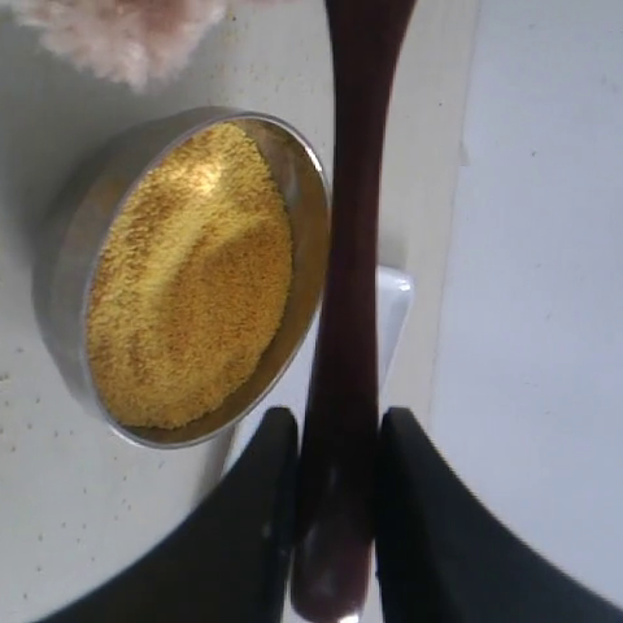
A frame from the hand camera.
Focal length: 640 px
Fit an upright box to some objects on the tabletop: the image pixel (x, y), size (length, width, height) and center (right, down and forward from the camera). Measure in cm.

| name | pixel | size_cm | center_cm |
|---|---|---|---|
| metal bowl | [72, 240] | [13.8, 13.5, 6.2] | [-5.9, -2.0, 27.9] |

